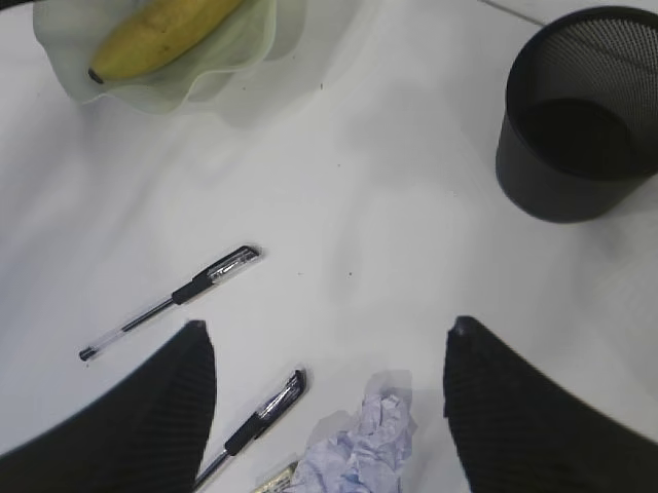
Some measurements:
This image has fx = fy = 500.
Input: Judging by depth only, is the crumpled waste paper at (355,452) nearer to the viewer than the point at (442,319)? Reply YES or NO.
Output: YES
